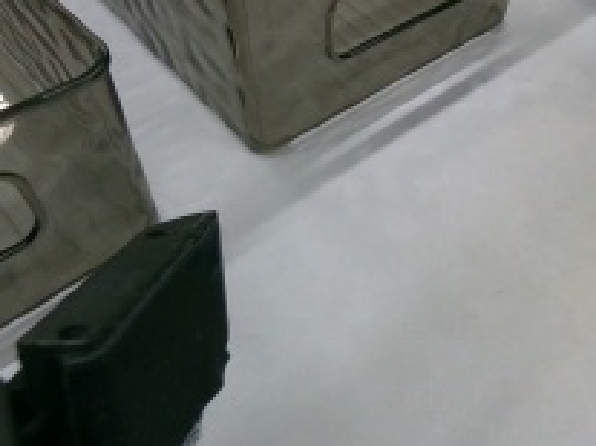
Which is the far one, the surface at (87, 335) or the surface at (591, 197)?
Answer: the surface at (591, 197)
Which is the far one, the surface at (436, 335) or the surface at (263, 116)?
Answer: the surface at (263, 116)
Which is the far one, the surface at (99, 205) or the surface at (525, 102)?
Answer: the surface at (525, 102)
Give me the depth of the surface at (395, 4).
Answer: 0.307 m
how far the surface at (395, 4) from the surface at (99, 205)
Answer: 0.182 m
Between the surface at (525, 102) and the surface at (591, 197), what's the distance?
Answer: 0.057 m
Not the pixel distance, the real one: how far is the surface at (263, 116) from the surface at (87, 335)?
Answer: 0.177 m
